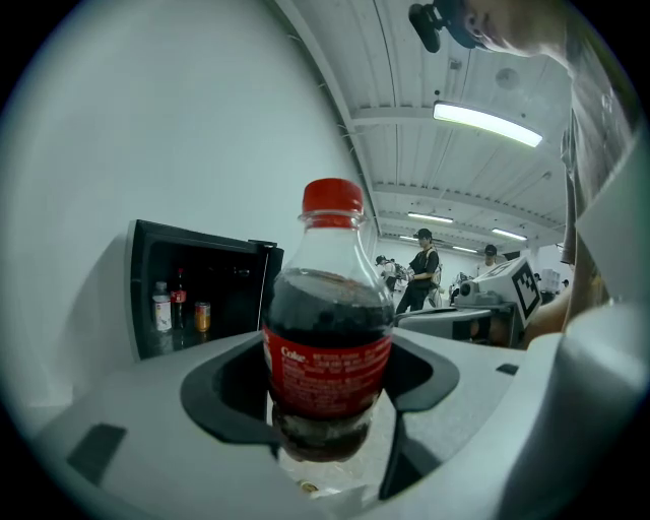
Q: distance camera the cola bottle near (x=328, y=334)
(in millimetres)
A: About 59 mm
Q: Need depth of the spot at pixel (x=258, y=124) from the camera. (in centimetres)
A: About 71.9 cm
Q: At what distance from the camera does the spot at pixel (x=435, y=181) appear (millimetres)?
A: About 2402 mm
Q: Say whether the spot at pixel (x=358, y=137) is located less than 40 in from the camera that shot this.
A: No
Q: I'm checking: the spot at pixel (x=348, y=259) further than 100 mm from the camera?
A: No
